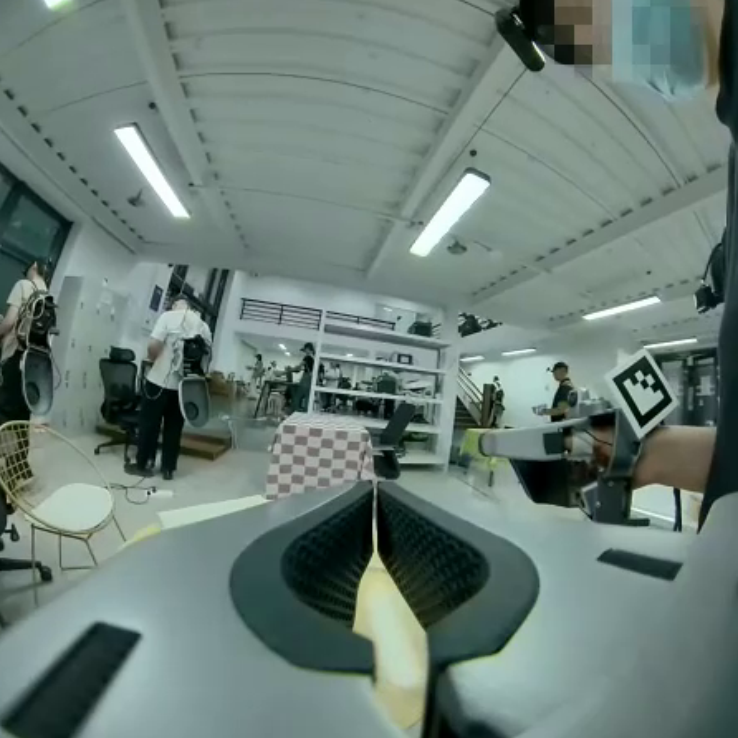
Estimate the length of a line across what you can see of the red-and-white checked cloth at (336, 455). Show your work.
True size: about 71.3 cm
Edge pixels: (270, 455), (373, 455)
Apparent size = 373 - 270 = 103 px
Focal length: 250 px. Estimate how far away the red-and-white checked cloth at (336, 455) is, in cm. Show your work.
Depth = focal length * true size / apparent size = 250 * 71.3 / 103 = 173.1 cm
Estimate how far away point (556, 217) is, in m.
2.043
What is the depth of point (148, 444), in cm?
176.1
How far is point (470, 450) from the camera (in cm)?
348.0
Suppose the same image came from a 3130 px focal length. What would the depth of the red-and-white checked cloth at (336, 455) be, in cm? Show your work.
Depth = focal length * true size / apparent size = 3130 * 71.3 / 103 = 2166.7 cm
